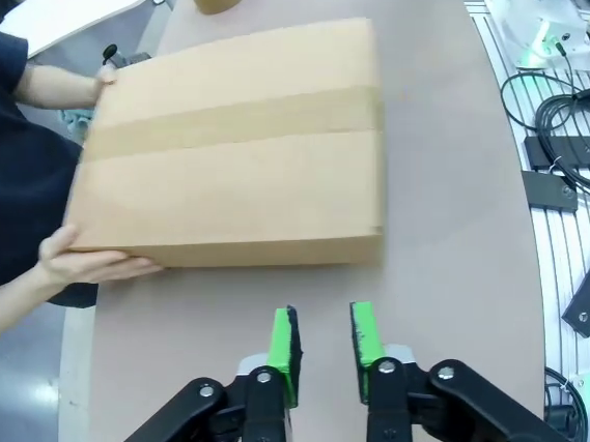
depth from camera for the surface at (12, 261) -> 479 millimetres
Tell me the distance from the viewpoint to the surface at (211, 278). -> 467 millimetres
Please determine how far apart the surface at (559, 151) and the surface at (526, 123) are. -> 87 millimetres
